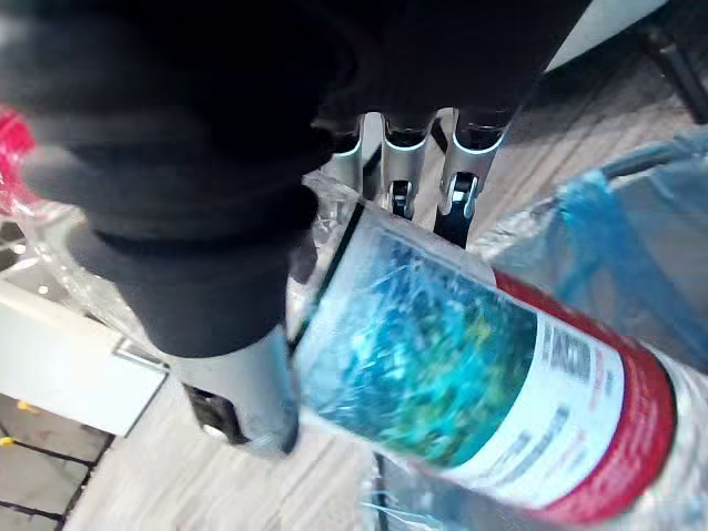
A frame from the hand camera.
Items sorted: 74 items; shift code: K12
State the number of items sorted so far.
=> 74 items
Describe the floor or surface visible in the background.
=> It is a pale, greyish surface with a streaky, wood-like grain.
camera to the coloured label at <444, 381> distance pls
No need to be exact. Write numbers in words.
=> Ten centimetres
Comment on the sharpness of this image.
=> Somewhat blurry, with motion blur
Next: point <280, 351> or point <404, 165>, which is closer to the camera?
=> Point <280, 351>
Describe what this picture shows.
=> A black and silver robotic hand holds a clear plastic item with a colourful printed label, next to something lined with a translucent blue bag.
